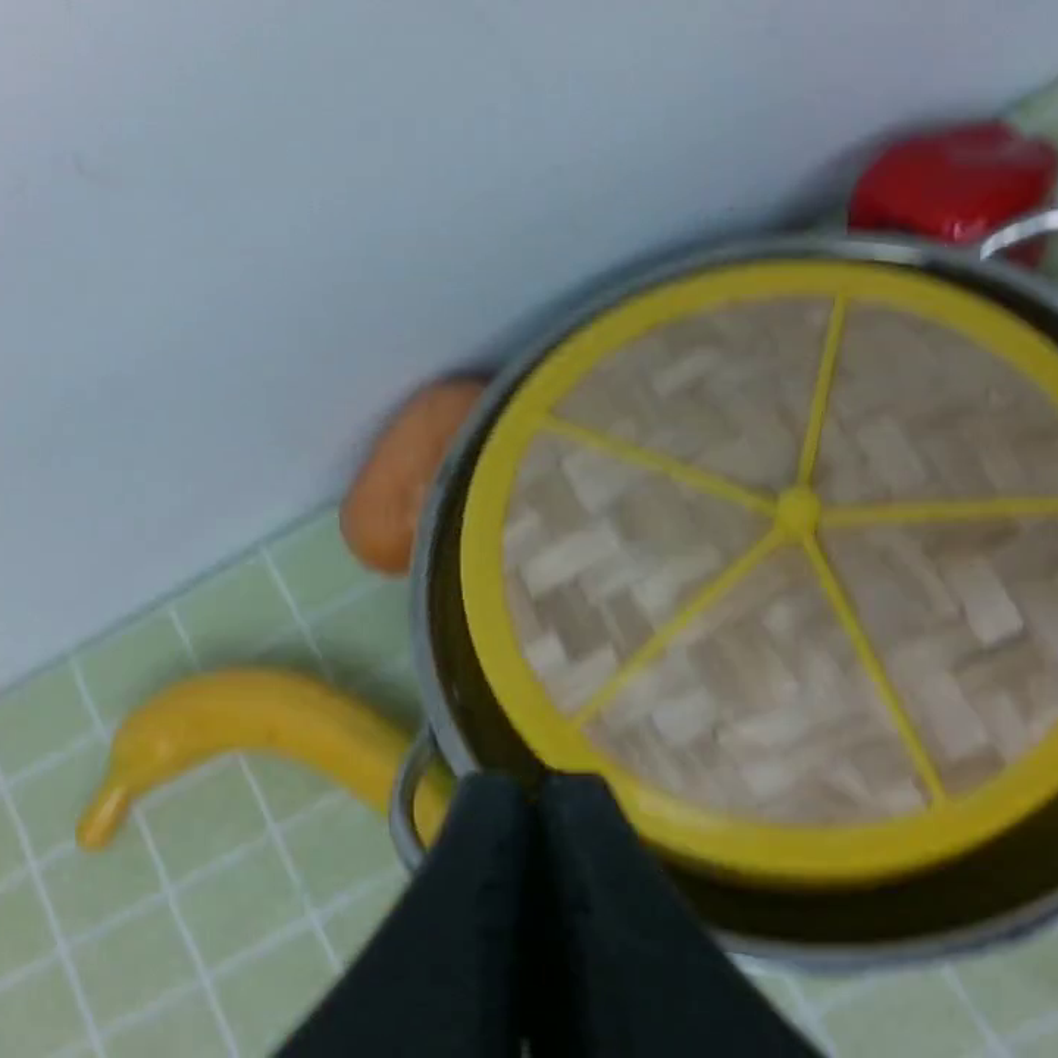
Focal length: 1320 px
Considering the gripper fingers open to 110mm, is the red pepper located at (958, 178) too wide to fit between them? nope
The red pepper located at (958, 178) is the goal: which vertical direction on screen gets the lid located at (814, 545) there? up
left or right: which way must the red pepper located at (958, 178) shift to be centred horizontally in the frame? left
